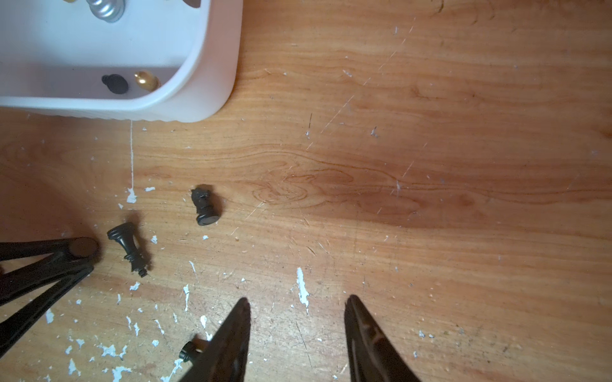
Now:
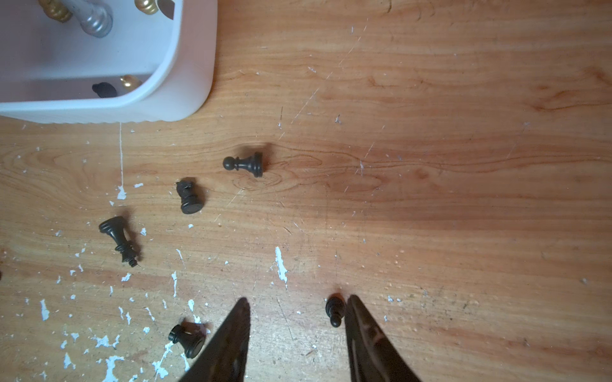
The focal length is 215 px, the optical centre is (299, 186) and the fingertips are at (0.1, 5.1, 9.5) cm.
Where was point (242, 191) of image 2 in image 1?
[263, 204]
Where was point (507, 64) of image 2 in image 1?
[577, 82]
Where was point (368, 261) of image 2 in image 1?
[399, 292]
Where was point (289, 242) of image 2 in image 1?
[312, 264]
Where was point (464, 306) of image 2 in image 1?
[505, 349]
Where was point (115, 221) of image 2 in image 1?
[125, 227]
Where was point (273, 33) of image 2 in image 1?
[304, 29]
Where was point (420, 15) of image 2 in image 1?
[477, 17]
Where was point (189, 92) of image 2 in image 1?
[210, 93]
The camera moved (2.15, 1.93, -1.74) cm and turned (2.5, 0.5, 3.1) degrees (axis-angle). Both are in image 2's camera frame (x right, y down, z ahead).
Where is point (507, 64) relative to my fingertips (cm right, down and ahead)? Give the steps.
Same point in image 1: (577, 82)
Lens distortion: small
Corrected for the turn = (577, 82) rotated by (-2.5, -0.5, -3.1) degrees = (561, 80)
Parallax in x = 561 - 507 = 54 px
Pixels from centre = 561 - 299 = 262 px
Depth = (focal length * move right - pixels from centre * move ahead) / parallax = (215 * 2.15 - 262 * (-1.74)) / 54 = (462.25 - (-455.88)) / 54 = 918.13 / 54 = 17.0 cm
Right of the camera: about 16.6 cm
Down from the camera: about -9.0 cm
From the fingertips = (right, down, depth) - fingertips = (16.6, -9.0, 17.0) - (0.1, 5.1, 9.5) = (16.5, -14.1, 7.5) cm
If I closed now, would that point be between the fingertips? no
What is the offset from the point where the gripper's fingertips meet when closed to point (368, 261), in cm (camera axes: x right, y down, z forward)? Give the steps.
Same point in image 1: (399, 292)
Lens distortion: small
Corrected for the turn = (399, 292) rotated by (-2.5, -0.5, -3.1) degrees = (405, 298)
Parallax in x = 405 - 368 = 37 px
Pixels from centre = 405 - 299 = 106 px
Depth = (focal length * move right - pixels from centre * move ahead) / parallax = (215 * 2.15 - 106 * (-1.74)) / 37 = (462.25 - (-184.44)) / 37 = 646.69 / 37 = 17.5 cm
Right of the camera: about 5.7 cm
Down from the camera: about 5.7 cm
From the fingertips = (right, down, depth) - fingertips = (5.7, 5.7, 17.5) - (0.1, 5.1, 9.5) = (5.6, 0.6, 8.0) cm
If I closed now, would that point be between the fingertips? no
